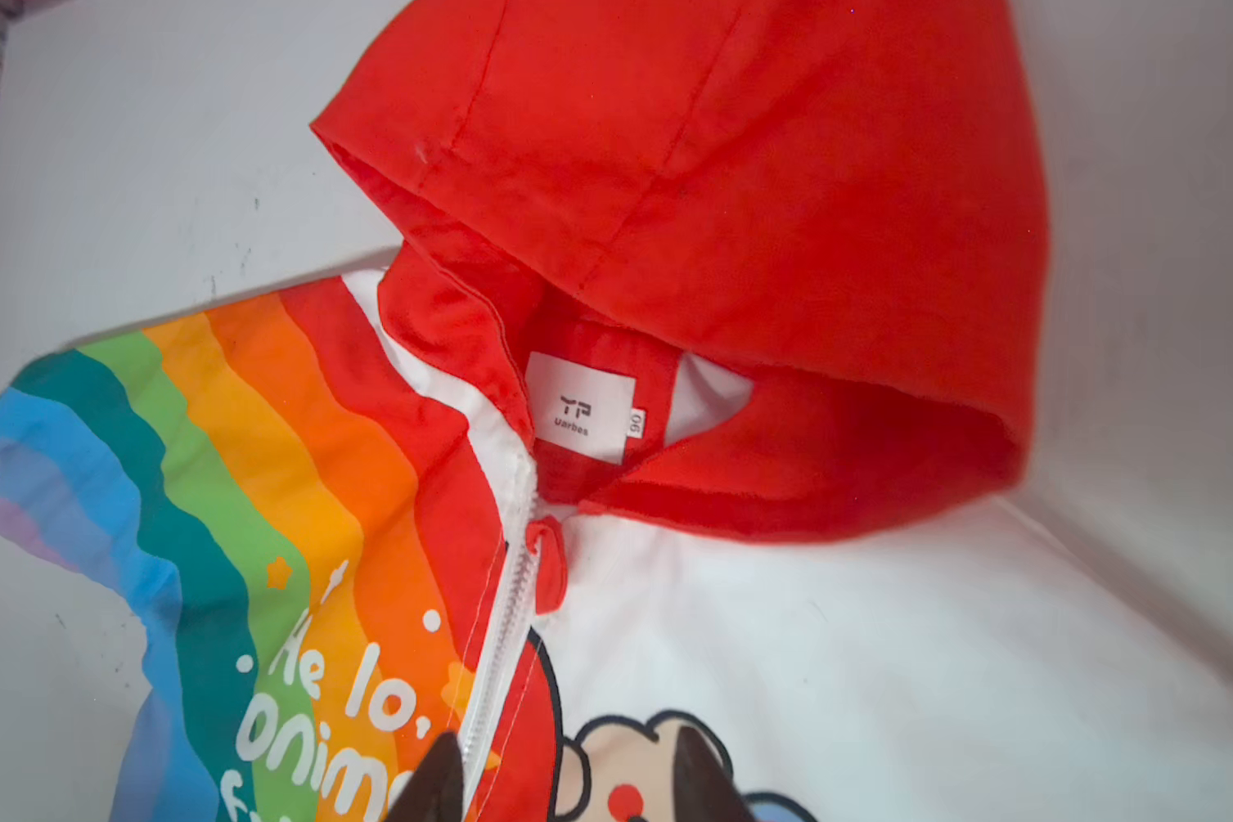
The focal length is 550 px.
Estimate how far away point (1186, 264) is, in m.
0.150
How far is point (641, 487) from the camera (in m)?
0.188
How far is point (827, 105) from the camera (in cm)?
17.3
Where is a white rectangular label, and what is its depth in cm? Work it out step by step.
Pixel: (583, 399)
Endpoints: (565, 447), (587, 367)
Span in pixels = sqrt((587 - 565)^2 + (447 - 367)^2) = 83 px
Real span: about 2.9 cm
Distance from the camera = focal length * real span / span in pixels = 550 * 2.9 / 83 = 19.2 cm
